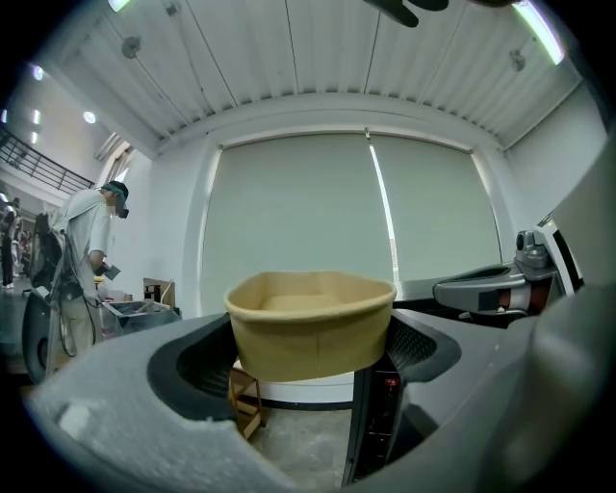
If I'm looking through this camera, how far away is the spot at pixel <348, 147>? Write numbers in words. One hundred thirty-three centimetres
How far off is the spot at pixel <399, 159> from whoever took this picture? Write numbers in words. One hundred twenty-eight centimetres
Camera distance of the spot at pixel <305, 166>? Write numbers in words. One hundred thirty-one centimetres
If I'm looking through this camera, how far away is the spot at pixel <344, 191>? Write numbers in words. One hundred twenty-five centimetres
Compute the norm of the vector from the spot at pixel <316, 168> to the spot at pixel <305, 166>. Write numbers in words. Eleven centimetres
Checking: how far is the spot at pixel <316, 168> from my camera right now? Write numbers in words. One hundred thirty centimetres
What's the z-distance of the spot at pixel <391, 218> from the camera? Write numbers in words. One hundred eighteen centimetres
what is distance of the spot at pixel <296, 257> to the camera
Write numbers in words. One hundred seventeen centimetres
